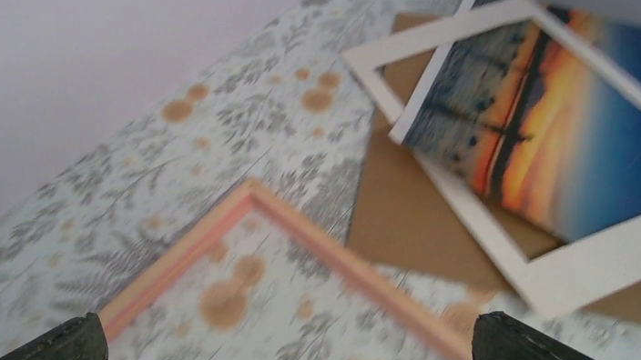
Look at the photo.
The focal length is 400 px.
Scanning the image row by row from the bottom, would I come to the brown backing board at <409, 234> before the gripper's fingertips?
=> No
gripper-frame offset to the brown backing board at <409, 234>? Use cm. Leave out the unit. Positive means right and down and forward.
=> [+12.6, +13.3, +27.3]
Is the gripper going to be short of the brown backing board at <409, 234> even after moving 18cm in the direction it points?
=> Yes
